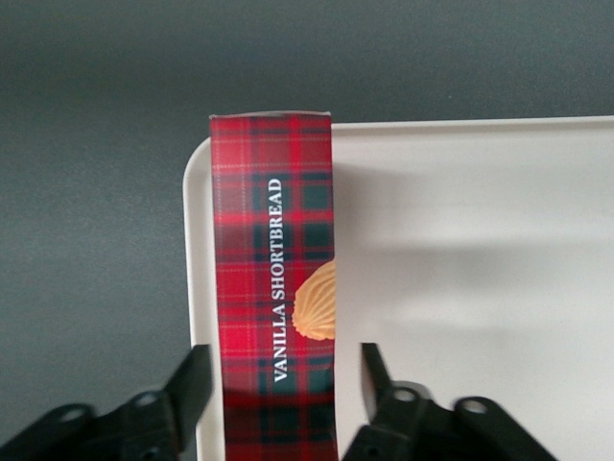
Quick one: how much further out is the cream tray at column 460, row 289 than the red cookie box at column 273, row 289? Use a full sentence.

From the viewpoint, the cream tray at column 460, row 289 is farther than the red cookie box at column 273, row 289 by approximately 0.109 meters.

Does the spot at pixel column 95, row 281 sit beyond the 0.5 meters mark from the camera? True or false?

false

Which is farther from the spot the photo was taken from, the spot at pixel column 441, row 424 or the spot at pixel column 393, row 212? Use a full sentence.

Ranking the spot at pixel column 441, row 424 and the spot at pixel column 393, row 212 by depth, the farther comes out as the spot at pixel column 393, row 212.

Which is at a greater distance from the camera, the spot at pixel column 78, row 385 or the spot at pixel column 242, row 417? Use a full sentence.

Comparing the spot at pixel column 242, row 417 and the spot at pixel column 78, row 385, the more distant object is the spot at pixel column 78, row 385.

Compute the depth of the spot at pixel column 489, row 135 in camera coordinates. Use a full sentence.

The spot at pixel column 489, row 135 lies at roughly 0.225 meters from the camera.

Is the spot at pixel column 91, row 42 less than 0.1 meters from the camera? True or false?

false

